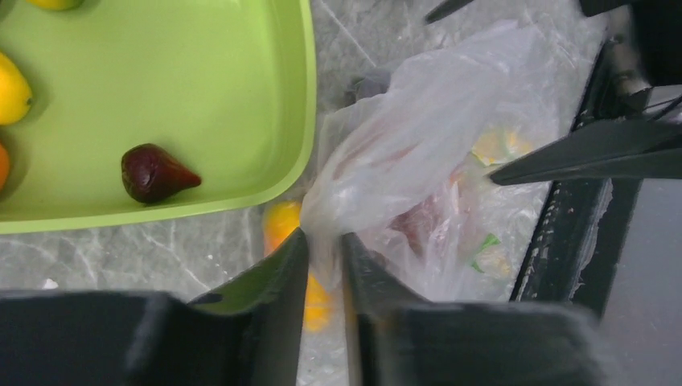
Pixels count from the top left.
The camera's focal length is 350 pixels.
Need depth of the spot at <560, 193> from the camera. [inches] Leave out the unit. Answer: 16.9
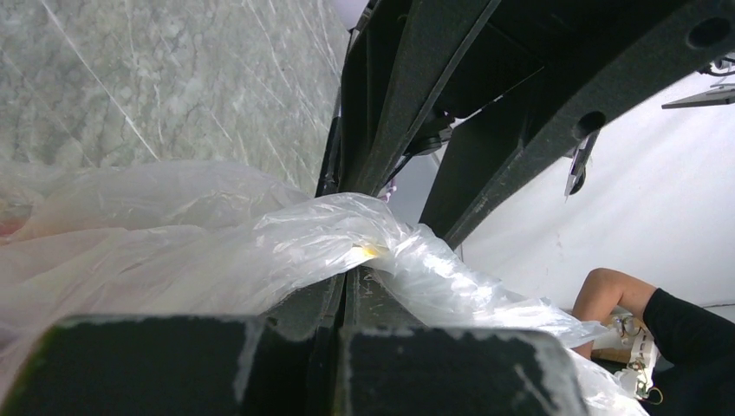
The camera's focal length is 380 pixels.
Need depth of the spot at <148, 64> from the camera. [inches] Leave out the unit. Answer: 11.0
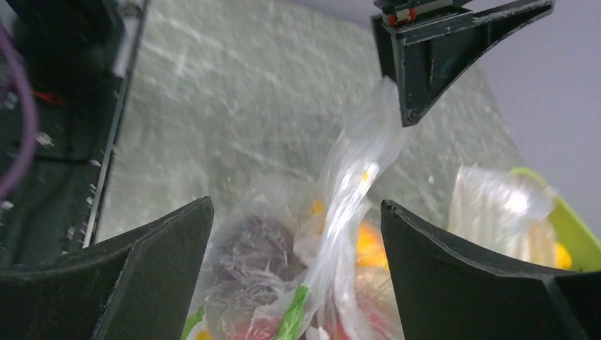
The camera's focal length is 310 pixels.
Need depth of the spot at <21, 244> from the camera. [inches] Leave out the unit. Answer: 9.9
